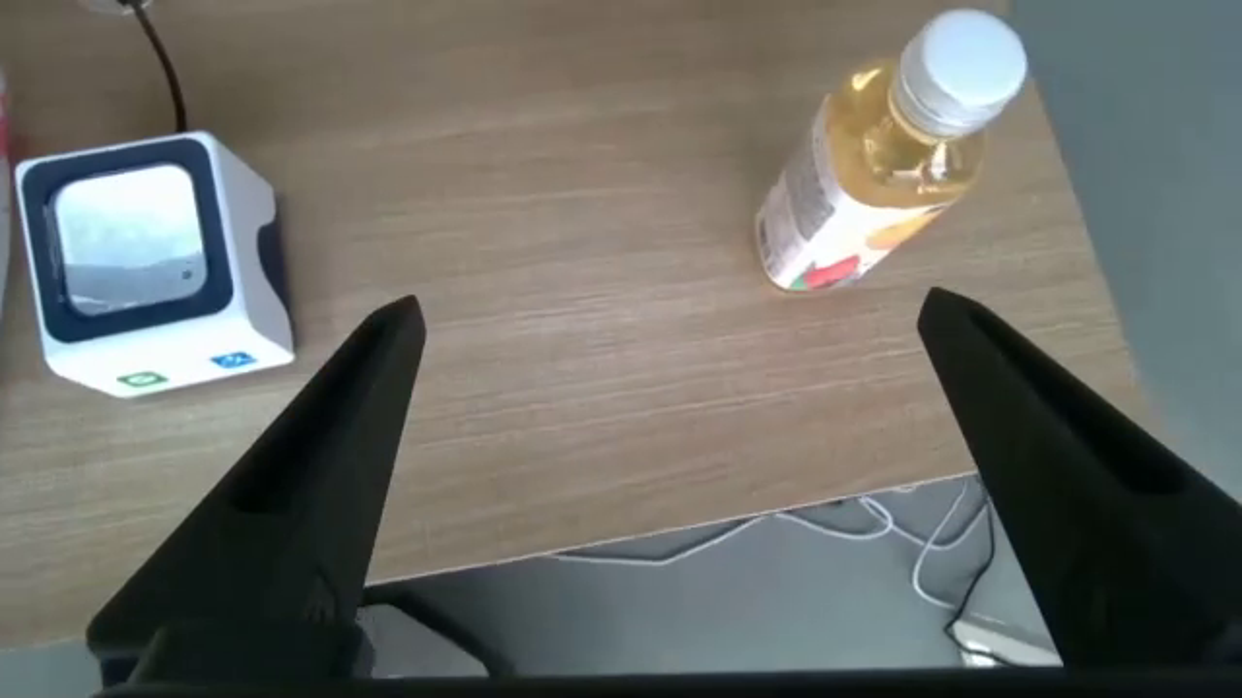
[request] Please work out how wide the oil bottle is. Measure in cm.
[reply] 6.9 cm
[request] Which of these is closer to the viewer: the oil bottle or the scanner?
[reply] the oil bottle
